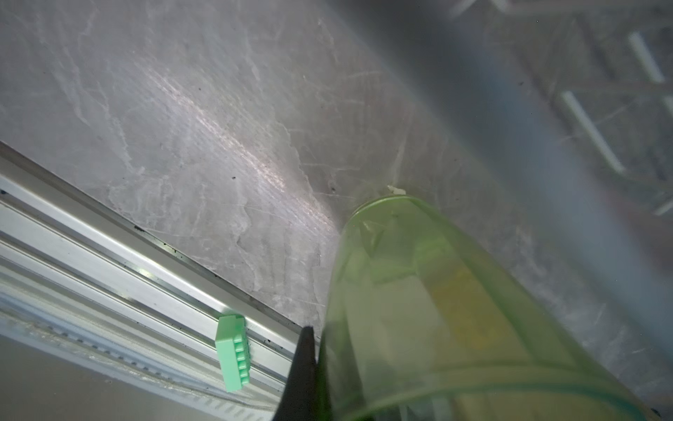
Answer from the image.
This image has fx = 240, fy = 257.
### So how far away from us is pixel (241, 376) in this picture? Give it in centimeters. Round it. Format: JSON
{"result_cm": 19}

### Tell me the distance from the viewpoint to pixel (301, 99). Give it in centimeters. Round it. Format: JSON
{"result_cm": 12}

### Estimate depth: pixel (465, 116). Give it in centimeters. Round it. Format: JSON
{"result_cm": 12}

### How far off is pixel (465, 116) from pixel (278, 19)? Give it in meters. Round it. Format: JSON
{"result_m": 0.10}

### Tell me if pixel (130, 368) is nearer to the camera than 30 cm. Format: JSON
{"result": true}

